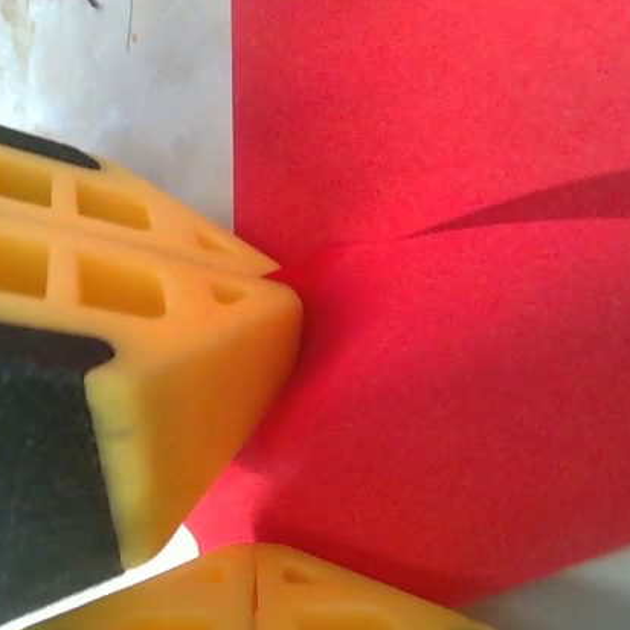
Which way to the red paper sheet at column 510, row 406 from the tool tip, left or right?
Right
